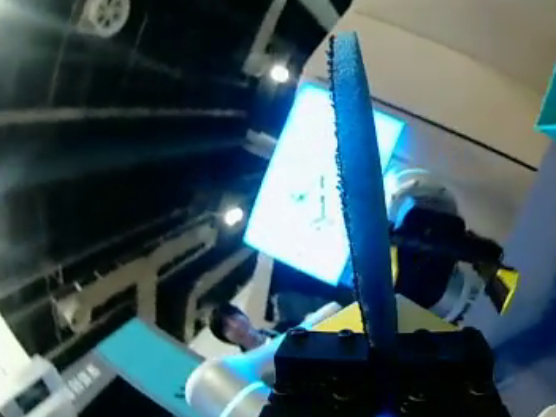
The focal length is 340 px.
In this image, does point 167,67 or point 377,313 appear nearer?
point 377,313

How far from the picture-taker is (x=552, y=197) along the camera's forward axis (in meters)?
0.58

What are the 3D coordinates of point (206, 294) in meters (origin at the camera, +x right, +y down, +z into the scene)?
(-1.229, 1.383, 5.307)

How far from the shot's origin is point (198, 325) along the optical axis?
17.140ft

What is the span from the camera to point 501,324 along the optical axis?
635 mm

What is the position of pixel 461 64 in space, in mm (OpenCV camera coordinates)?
(1157, -951, 1783)

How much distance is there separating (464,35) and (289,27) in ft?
12.15

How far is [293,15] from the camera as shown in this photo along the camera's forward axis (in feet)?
15.66

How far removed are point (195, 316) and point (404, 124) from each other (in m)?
4.71

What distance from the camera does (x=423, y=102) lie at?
5.704ft

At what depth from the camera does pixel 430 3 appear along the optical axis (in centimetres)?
178.4

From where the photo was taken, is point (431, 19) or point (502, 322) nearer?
point (502, 322)

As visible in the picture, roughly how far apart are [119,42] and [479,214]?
12.883 feet

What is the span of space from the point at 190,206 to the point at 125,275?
1.51 metres

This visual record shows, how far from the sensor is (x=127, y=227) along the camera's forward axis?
4274mm

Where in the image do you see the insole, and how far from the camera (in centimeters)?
[358, 189], 6.9 centimeters

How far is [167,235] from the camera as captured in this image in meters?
4.96

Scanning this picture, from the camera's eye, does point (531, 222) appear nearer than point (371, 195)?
No
